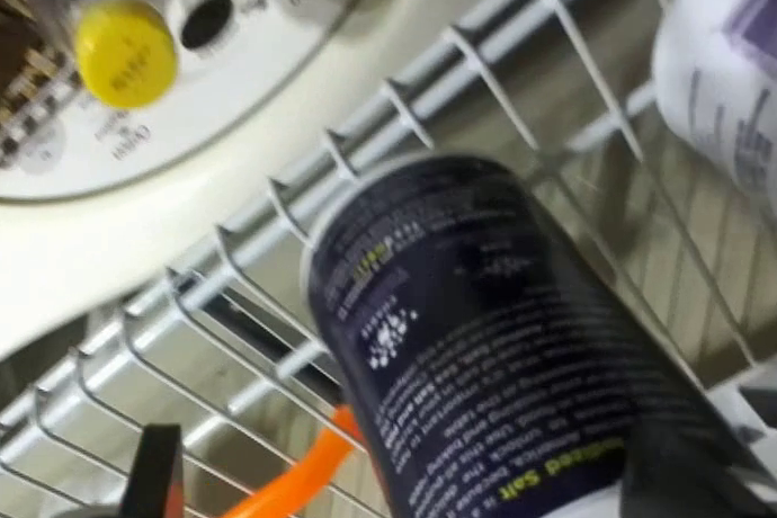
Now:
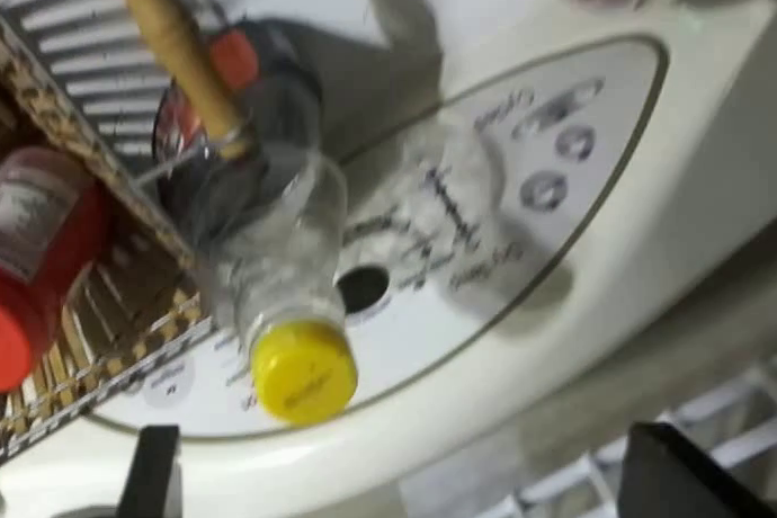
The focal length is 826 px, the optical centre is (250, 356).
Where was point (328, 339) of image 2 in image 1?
[141, 12]
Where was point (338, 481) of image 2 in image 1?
[215, 214]
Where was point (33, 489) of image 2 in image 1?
out of view
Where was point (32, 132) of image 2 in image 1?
out of view
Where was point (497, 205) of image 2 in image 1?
out of view
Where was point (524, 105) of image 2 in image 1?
out of view
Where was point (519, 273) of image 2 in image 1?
out of view
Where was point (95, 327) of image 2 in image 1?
out of view
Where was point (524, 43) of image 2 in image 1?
out of view
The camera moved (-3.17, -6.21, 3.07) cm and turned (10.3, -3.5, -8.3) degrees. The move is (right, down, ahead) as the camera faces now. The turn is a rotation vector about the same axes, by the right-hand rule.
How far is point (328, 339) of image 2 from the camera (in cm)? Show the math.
Same point in image 1: (141, 12)
Lens distortion: small
With the camera's turn undone = (141, 12) rotated by (-10.3, 3.5, 8.3) degrees = (234, 169)
Shift in y = 169 − 339 = -170 px
Pixels from centre = 169 − 356 = -187 px
Depth = (focal length × move down − pixels from centre × move ahead) / shift = (826 × (-6.21) − (-187) × 3.07) / (-170) = (-5129.46 − (-574.09)) / (-170) = -4555.37 / (-170) = 26.8 cm
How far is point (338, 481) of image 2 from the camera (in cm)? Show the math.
Same point in image 1: (215, 214)
Lens distortion: small
With the camera's turn undone = (215, 214) rotated by (-10.3, 3.5, 8.3) degrees = (275, 364)
Shift in y = 364 − 481 = -117 px
Pixels from centre = 364 − 356 = 8 px
Depth = (focal length × move down − pixels from centre × move ahead) / shift = (826 × (-6.21) − 8 × 3.07) / (-117) = (-5129.46 − 24.56) / (-117) = -5154.02 / (-117) = 44.1 cm
